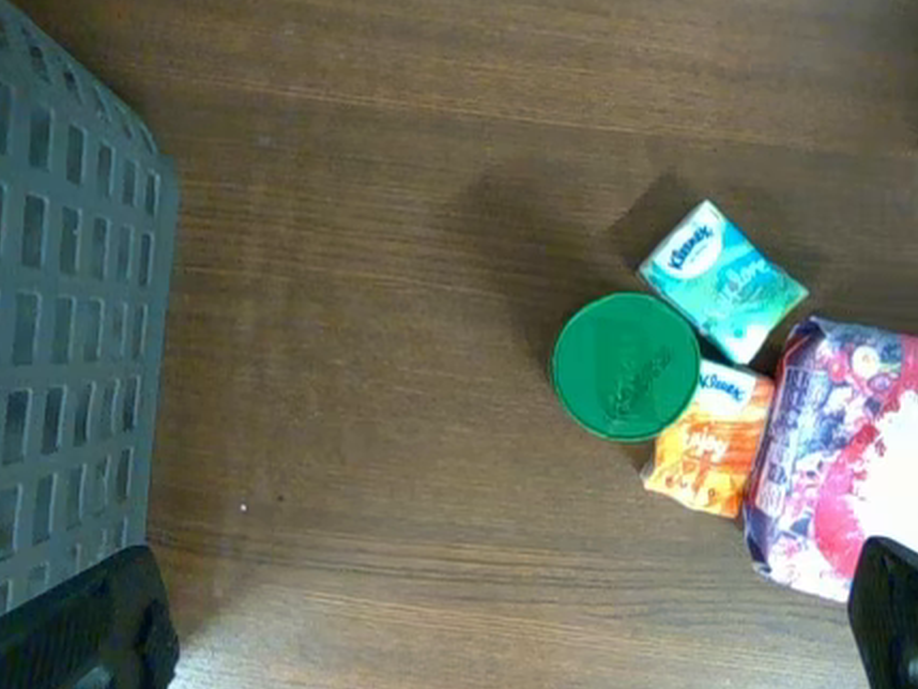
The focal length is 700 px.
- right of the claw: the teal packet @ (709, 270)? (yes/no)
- yes
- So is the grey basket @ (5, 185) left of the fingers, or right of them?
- Left!
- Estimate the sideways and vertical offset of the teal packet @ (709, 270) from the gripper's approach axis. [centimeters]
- Shift 10.1 cm to the right and 5.6 cm down.
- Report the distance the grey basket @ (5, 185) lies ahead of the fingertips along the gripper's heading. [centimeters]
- 17.7 cm forward.
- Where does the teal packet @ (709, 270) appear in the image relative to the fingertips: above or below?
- In the image, the teal packet @ (709, 270) is above the fingertips.
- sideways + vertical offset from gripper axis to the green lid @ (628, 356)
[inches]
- To center the green lid @ (628, 356) on the tool axis, the gripper moves 2.0 in to the right and 2.9 in down.
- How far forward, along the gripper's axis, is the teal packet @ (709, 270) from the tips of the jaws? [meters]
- That'd be 0.268 m.
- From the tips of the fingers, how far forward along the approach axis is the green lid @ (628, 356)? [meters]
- 0.204 m or so.
